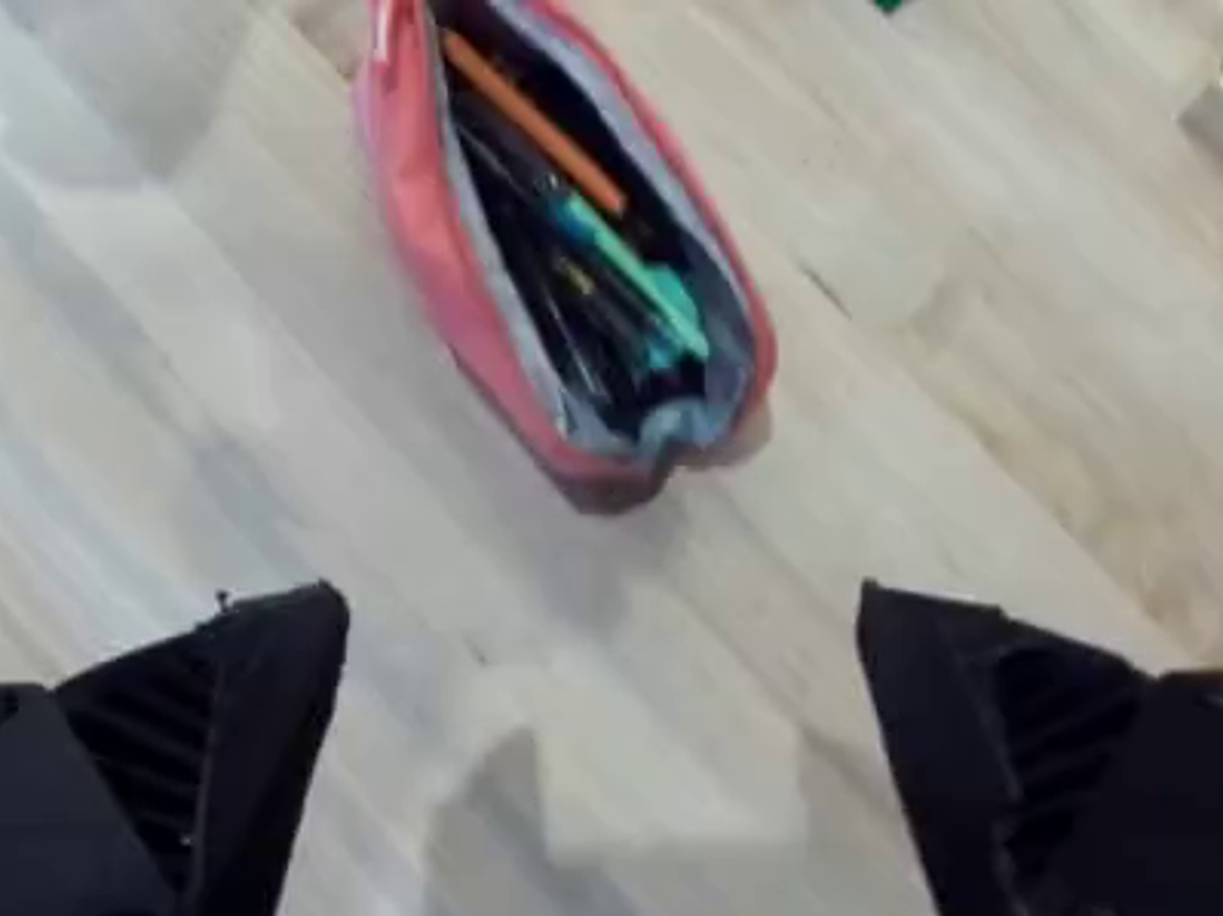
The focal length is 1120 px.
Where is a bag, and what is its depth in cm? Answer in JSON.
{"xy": [516, 258], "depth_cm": 44.2}
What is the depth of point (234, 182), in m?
0.487
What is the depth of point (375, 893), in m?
0.431
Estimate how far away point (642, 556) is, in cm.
45.7
